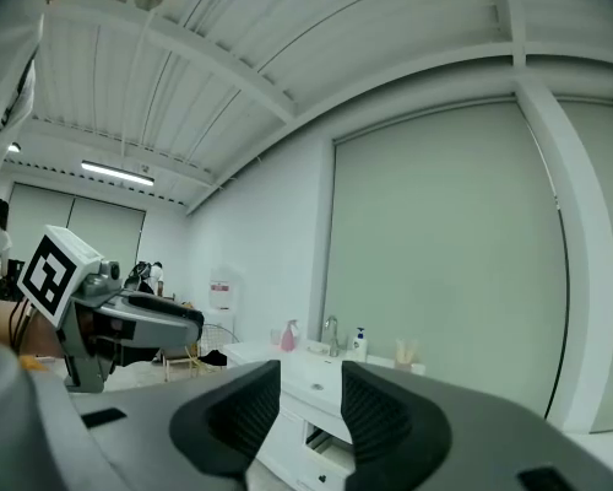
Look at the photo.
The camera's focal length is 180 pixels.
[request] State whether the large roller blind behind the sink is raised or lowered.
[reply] Lowered
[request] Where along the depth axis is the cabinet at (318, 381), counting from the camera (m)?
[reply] 0.71m
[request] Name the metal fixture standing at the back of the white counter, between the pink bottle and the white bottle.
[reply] A faucet
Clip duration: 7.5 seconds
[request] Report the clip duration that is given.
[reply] The clip duration is 7.5 seconds.
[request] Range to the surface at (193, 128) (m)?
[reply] 1.89m
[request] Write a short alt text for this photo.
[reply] A gripper's dark jaws point toward a white sink vanity in a bright room with pale roller blinds.
